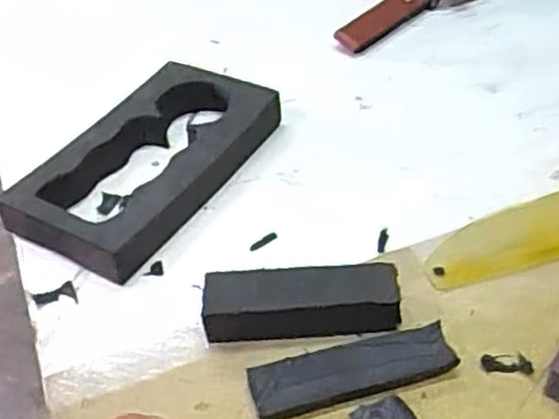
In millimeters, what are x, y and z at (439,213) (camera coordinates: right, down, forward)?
(80, 2, 373)

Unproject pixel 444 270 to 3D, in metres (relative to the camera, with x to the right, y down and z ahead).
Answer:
(0.075, 0.028, 0.339)

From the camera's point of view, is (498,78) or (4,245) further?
(4,245)

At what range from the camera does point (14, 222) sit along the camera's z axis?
1.229 feet

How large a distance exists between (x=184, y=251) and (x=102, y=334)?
0.06m

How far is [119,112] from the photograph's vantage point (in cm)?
42.4

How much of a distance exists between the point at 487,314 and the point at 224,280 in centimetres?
11.4

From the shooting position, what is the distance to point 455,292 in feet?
1.09

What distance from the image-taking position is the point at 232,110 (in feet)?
1.38

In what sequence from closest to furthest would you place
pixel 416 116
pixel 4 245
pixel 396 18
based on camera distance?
pixel 416 116
pixel 396 18
pixel 4 245

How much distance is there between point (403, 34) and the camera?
0.49 metres

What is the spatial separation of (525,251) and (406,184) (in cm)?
7.2

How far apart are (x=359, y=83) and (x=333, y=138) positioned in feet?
0.18

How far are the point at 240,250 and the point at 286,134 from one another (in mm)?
90

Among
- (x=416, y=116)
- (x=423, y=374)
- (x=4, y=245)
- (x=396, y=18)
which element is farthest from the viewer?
(x=4, y=245)

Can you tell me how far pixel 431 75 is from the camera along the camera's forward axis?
455 millimetres

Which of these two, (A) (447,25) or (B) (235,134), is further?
(A) (447,25)

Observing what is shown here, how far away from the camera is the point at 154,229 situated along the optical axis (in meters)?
0.36

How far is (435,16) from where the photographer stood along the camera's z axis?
497mm

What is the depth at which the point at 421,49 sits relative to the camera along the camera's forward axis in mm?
477

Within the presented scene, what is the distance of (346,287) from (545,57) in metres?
0.23

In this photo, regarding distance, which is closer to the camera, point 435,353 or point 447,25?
point 435,353

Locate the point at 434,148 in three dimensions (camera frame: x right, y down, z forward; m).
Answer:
(0.083, -0.033, 0.403)
